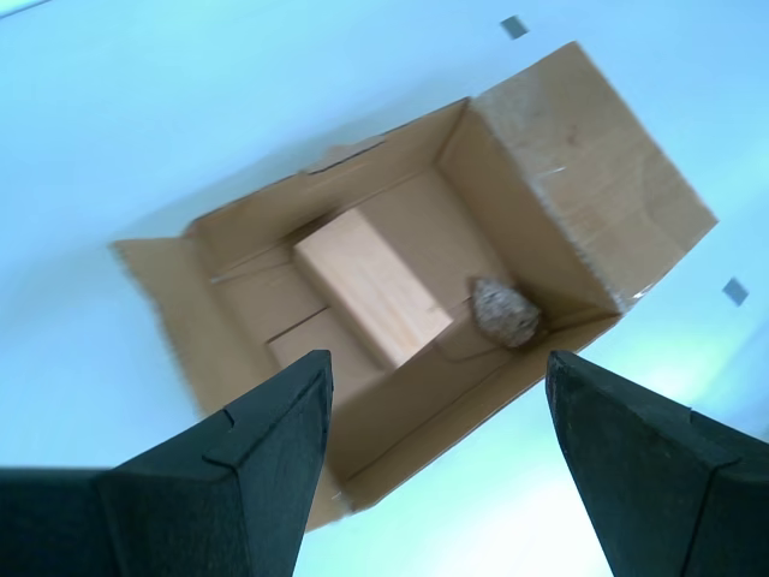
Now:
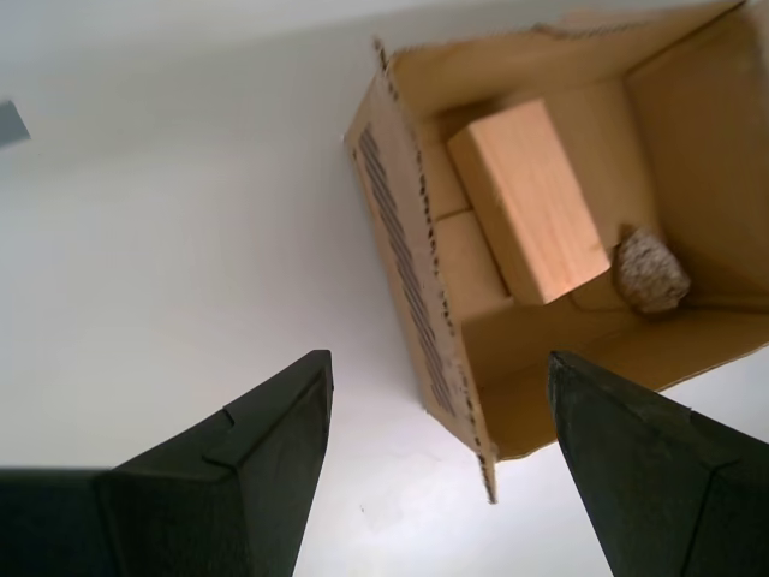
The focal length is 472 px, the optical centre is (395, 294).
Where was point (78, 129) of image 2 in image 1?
out of view
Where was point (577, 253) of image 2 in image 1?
[417, 318]
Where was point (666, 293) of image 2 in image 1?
[519, 327]
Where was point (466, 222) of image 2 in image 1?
[326, 319]
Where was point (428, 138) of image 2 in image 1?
[279, 260]
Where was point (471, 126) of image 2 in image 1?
[298, 245]
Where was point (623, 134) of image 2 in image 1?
[448, 207]
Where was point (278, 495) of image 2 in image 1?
on the gripper
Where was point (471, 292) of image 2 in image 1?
[348, 374]
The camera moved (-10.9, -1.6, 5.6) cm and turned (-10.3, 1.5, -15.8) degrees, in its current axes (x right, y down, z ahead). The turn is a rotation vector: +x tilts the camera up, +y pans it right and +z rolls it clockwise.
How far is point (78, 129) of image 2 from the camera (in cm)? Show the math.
Same point in image 1: out of view, so can't triangulate
Depth ≈ 27.7 cm
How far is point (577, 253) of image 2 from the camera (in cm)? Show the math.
Same point in image 1: (417, 318)
Lens distortion: small
Without the rotation = (417, 318) rotated by (10.3, -1.5, 15.8) degrees = (409, 237)
Parallax in x = 409 − 577 = -168 px
Pixels from centre = 409 − 395 = 14 px
Depth = (focal length × move right − pixels from centre × move ahead) / parallax = (472 × (-10.9) − 14 × 5.6) / (-168) = (-5144.8 − 78.4) / (-168) = -5223.2 / (-168) = 31.1 cm
